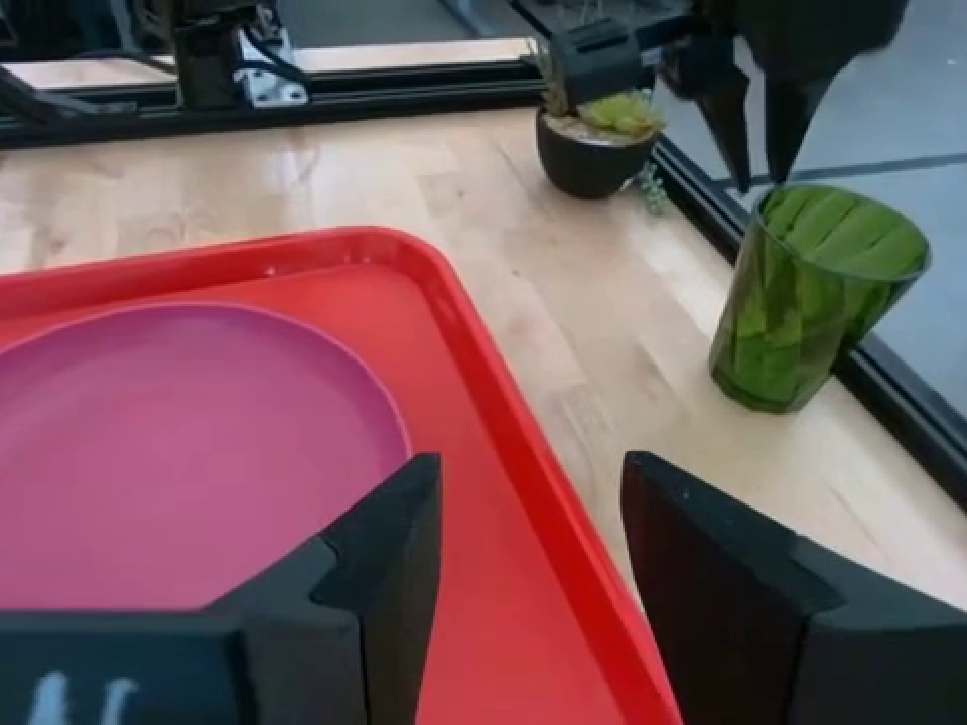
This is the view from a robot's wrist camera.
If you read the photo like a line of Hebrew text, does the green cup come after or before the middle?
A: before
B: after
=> A
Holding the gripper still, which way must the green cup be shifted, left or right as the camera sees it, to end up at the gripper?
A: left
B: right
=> A
